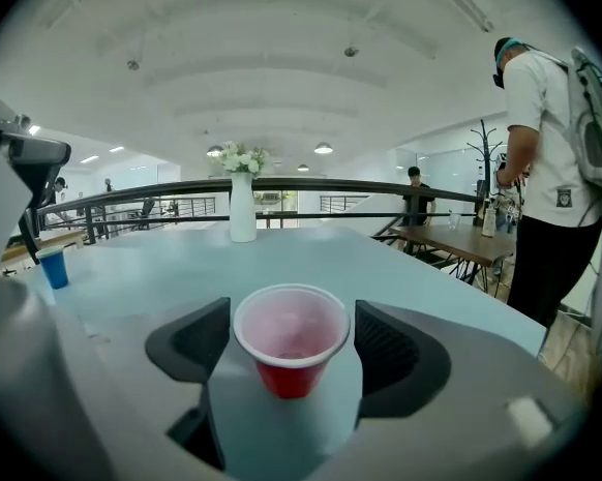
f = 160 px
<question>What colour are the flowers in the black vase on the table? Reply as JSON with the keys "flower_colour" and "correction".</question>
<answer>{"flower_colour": "white", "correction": "The vase is white, not black."}</answer>
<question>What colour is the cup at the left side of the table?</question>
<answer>Blue</answer>
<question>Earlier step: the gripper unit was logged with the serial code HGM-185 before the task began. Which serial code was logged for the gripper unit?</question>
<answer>HGM-185</answer>
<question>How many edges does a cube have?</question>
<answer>12 edges</answer>
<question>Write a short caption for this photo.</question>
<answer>Robot gripper around a cup on a table</answer>
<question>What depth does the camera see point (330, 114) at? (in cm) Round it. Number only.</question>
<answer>373</answer>
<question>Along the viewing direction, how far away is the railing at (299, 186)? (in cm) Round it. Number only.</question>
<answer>91</answer>
